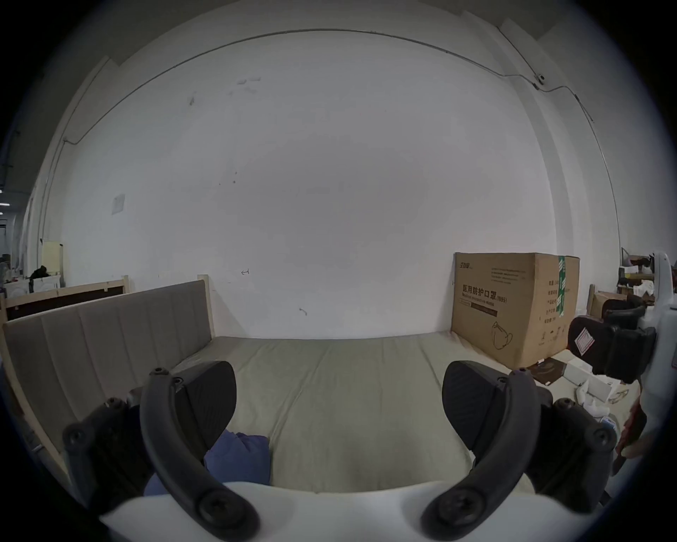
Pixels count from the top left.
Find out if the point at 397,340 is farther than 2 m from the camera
No
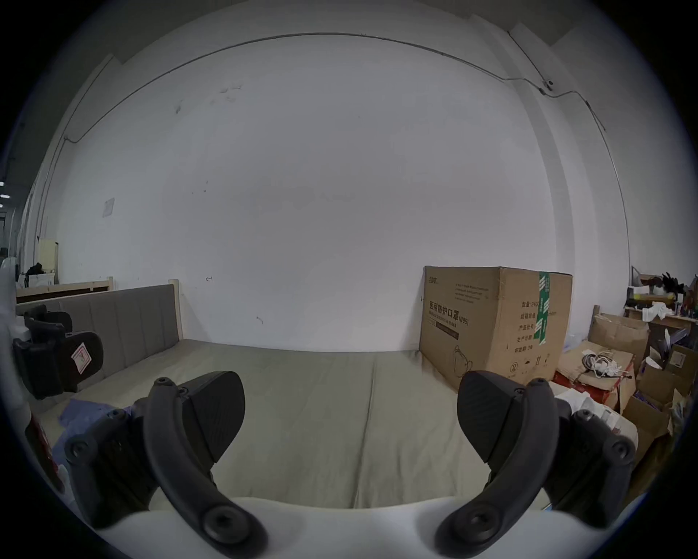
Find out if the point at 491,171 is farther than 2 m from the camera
No
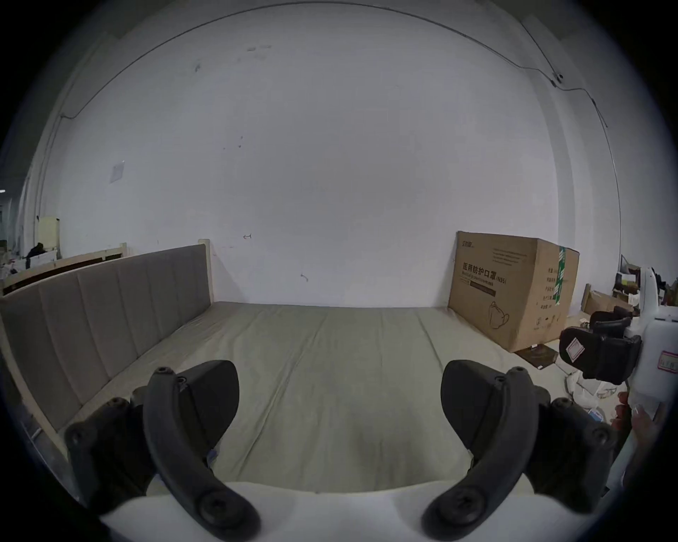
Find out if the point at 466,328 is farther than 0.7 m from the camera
Yes
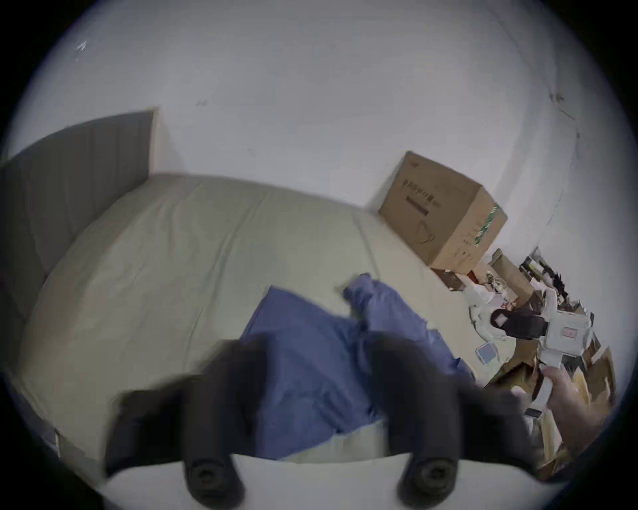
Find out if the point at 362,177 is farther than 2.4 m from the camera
No
